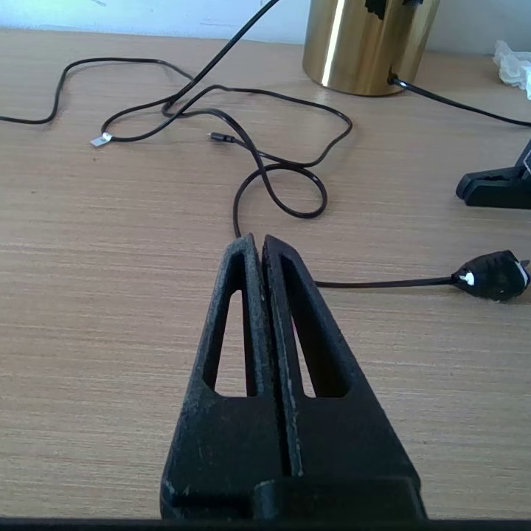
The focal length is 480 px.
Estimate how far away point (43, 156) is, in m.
0.41
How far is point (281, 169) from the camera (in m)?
0.41
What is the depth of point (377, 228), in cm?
37.3
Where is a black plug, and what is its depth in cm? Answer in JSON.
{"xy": [494, 277], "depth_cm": 32.5}
